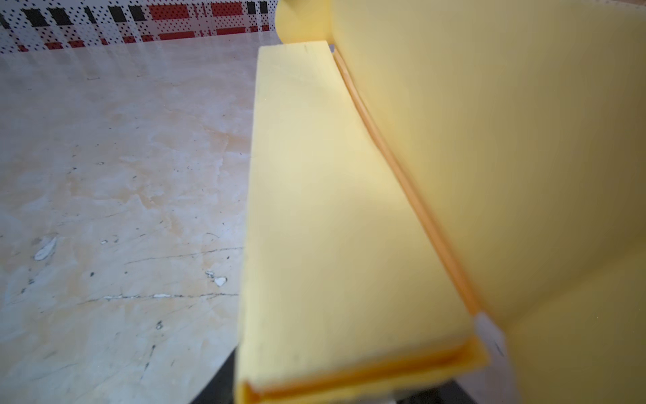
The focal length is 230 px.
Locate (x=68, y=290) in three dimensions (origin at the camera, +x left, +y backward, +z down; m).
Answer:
(0.154, -0.134, 0.052)

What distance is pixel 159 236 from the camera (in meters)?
0.162

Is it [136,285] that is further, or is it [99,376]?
[136,285]

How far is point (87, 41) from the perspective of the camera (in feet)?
1.369

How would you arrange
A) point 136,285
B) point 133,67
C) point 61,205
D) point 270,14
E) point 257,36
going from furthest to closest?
point 270,14
point 257,36
point 133,67
point 61,205
point 136,285

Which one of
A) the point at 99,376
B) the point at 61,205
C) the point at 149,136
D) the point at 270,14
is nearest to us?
the point at 99,376

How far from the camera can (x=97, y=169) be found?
0.200 metres

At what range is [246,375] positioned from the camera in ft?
0.163

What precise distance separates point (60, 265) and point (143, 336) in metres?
0.079

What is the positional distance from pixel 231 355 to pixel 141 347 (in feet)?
0.278

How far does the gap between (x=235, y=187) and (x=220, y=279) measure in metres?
0.079

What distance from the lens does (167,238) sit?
161 mm

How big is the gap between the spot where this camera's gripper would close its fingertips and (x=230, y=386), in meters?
0.041

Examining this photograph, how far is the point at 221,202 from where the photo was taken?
7.31 inches

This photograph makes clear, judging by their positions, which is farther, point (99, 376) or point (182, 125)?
point (182, 125)

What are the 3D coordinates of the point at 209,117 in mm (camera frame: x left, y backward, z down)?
(140, -268, -88)

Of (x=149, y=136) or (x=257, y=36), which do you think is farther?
(x=257, y=36)

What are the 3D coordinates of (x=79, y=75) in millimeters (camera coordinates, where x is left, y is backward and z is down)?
(341, -311, -156)

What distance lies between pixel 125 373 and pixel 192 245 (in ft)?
0.227

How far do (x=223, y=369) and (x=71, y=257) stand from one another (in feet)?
0.517

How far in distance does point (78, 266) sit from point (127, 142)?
0.427ft

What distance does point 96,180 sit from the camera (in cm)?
19.2

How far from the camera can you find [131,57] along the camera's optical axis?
365mm

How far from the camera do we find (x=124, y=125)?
0.245 m

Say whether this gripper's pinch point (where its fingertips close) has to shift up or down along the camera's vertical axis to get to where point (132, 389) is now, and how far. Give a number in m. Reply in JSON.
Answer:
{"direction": "down", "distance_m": 0.036}

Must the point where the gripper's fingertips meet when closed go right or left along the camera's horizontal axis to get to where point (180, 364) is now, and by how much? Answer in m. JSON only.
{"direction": "left", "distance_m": 0.074}

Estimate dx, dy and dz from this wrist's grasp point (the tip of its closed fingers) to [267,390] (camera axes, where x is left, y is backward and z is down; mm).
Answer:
(12, 46, -12)
